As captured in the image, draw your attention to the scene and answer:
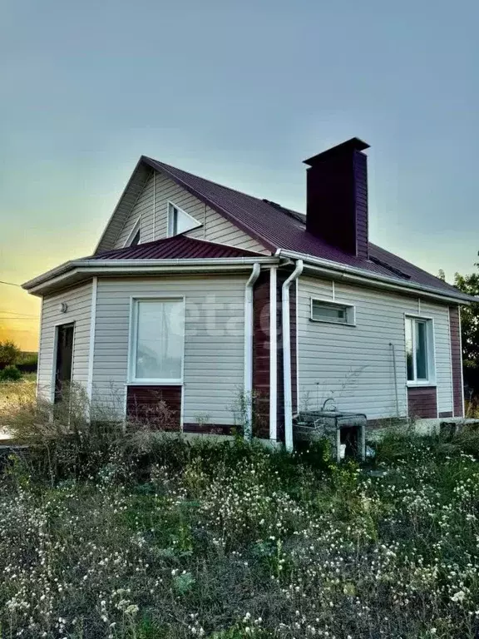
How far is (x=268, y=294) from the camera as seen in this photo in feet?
24.1

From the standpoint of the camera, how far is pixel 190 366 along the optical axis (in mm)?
7570

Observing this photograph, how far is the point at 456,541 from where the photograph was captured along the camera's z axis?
3666 millimetres

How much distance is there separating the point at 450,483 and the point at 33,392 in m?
7.66

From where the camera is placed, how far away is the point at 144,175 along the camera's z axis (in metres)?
10.7

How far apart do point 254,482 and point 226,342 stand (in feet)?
9.17

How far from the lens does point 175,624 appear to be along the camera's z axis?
9.02 ft

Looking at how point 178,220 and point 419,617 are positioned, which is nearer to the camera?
point 419,617

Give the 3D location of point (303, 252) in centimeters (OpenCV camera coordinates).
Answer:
(107, -112, 770)

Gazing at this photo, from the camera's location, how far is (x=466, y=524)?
398cm

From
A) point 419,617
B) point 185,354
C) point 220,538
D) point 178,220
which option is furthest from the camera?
point 178,220

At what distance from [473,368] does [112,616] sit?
1635 centimetres

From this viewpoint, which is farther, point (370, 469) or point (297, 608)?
point (370, 469)

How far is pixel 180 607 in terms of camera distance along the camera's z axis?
9.61 feet

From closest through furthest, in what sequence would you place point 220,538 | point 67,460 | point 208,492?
point 220,538, point 208,492, point 67,460

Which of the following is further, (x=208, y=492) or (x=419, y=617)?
(x=208, y=492)

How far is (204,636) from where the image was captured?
104 inches

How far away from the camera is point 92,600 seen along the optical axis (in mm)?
3070

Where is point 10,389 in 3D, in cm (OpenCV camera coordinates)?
(-469, 144, 940)

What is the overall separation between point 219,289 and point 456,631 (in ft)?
18.9

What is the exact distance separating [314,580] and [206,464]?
3.01 m

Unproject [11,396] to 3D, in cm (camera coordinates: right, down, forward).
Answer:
(-389, 131, 782)

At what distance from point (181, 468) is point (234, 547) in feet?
7.49
